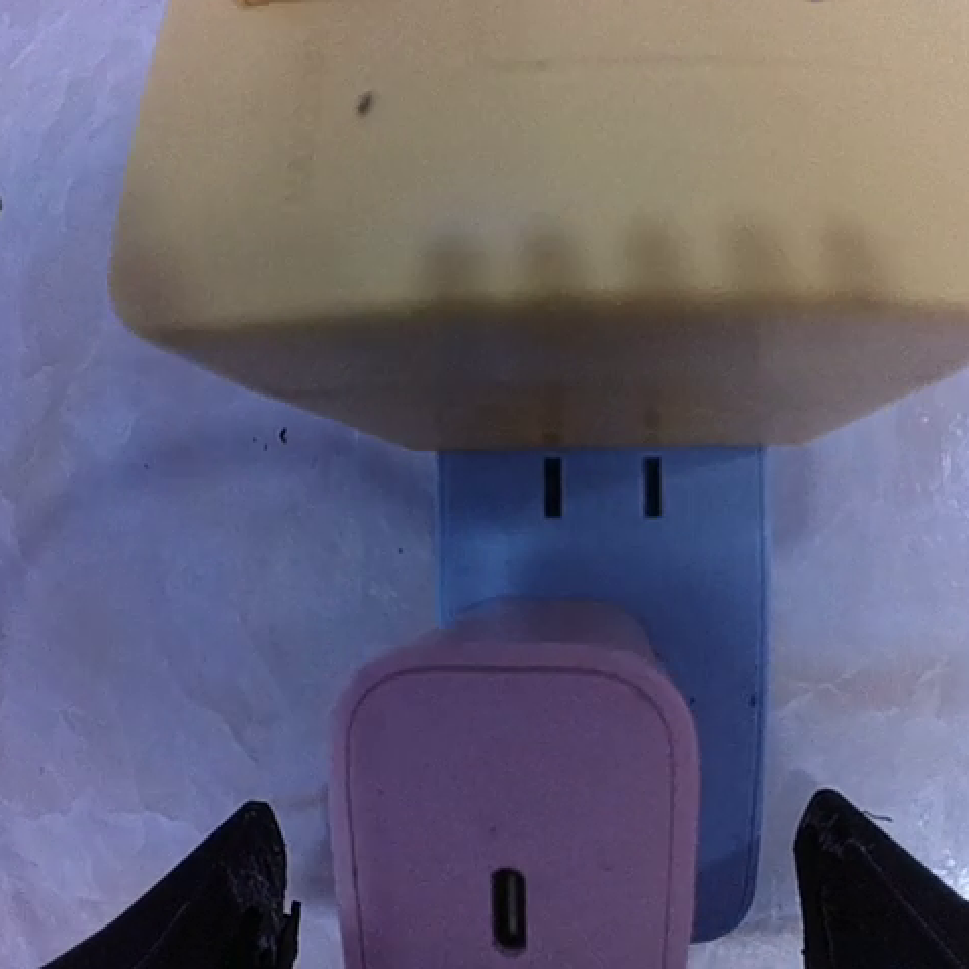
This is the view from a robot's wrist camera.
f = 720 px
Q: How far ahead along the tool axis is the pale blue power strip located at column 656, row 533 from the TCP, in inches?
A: 0.6 inches
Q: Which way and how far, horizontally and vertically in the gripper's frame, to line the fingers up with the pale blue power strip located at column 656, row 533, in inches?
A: Right: 0.6 inches; up: 1.6 inches
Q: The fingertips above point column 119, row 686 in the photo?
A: No
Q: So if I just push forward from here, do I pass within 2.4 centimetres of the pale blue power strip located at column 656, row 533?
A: No
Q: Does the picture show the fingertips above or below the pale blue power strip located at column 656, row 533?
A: Below
